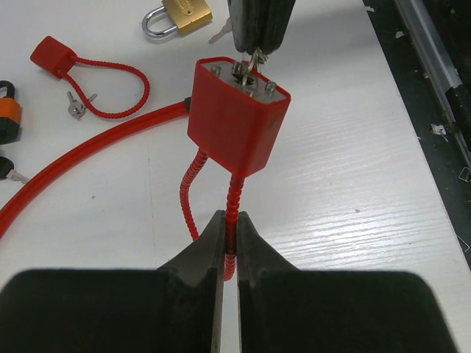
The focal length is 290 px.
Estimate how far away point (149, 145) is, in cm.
27.2
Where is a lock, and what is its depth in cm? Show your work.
Pixel: (188, 15)
Edges: (143, 19), (211, 19)
Size in the image = 211 - 143 = 68 px
True size ~ 7.5 cm
Distance from the camera = focal length * true size / size in the image = 290 * 7.5 / 68 = 32.0 cm
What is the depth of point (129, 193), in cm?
25.9
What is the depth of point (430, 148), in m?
0.256
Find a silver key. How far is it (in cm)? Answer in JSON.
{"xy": [215, 40], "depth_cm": 30.1}
